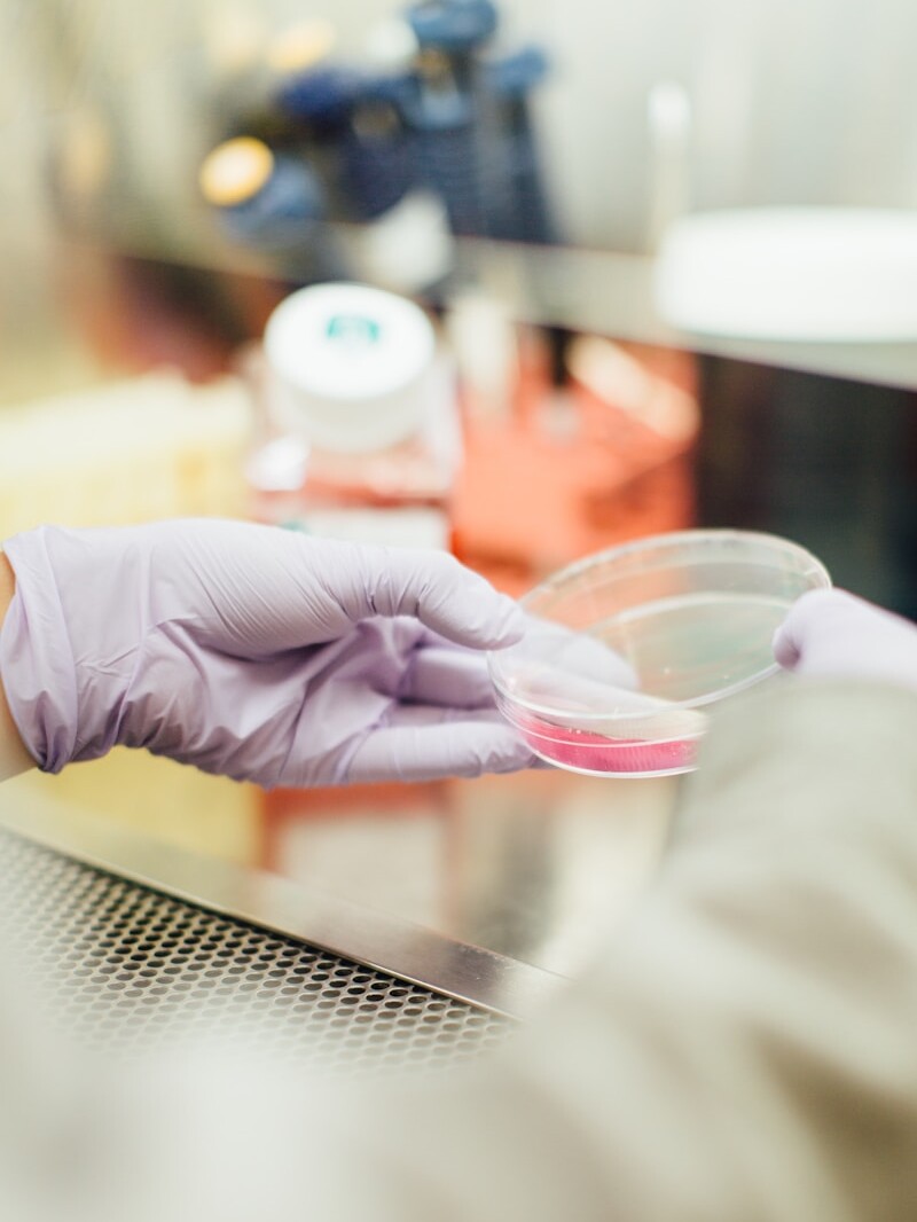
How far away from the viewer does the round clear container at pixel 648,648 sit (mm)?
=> 463 millimetres.
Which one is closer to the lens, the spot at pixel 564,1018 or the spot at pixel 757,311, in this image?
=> The spot at pixel 564,1018.
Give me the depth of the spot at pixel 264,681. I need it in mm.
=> 425 millimetres.
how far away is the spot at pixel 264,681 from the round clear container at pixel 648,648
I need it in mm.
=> 113 millimetres.
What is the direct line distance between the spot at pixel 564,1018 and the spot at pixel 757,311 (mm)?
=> 338 millimetres.
